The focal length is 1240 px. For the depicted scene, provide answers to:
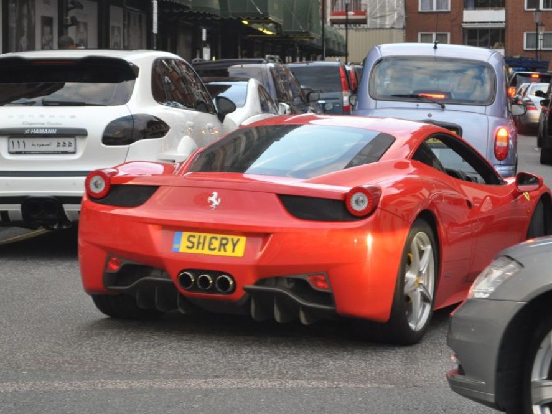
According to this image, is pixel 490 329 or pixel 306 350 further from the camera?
pixel 306 350

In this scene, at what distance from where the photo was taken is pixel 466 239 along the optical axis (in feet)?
25.5

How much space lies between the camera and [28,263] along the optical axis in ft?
34.3

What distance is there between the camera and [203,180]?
7.03 meters

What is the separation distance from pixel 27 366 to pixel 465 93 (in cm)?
935

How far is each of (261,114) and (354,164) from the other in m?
8.37

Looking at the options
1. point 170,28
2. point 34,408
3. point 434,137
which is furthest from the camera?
point 170,28

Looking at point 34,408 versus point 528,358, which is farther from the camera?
point 34,408

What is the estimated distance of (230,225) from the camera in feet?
22.0

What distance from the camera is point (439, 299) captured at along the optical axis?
7478 millimetres

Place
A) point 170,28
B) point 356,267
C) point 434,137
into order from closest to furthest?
point 356,267 → point 434,137 → point 170,28

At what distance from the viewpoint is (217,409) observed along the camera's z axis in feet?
17.9

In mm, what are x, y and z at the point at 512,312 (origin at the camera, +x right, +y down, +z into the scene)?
(877, 390, 4579)

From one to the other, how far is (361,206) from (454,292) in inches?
57.0

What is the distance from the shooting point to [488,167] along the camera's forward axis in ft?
27.9

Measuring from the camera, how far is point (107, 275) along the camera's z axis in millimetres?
7208

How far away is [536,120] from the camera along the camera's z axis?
3769cm

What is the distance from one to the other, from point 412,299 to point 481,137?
705 cm

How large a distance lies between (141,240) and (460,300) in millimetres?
2218

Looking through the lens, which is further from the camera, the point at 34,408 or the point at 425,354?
the point at 425,354

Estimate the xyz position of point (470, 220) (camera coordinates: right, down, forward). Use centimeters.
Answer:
(123, 8, 783)

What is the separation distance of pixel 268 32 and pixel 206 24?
5108 millimetres

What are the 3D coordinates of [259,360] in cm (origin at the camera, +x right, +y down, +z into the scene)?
(-9, 81, 655)
